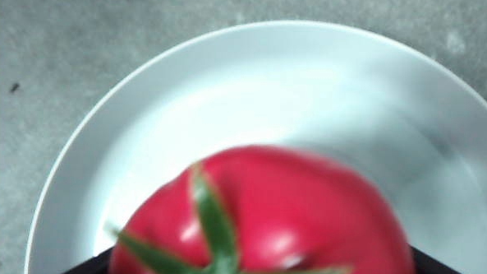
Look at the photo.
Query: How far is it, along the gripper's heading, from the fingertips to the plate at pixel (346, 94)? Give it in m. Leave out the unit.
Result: 0.042
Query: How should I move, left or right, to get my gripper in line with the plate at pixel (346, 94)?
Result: right
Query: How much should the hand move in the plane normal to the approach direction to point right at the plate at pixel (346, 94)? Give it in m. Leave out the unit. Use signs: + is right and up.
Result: (0.033, 0.044)
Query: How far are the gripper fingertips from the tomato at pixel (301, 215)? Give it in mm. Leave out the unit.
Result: 52
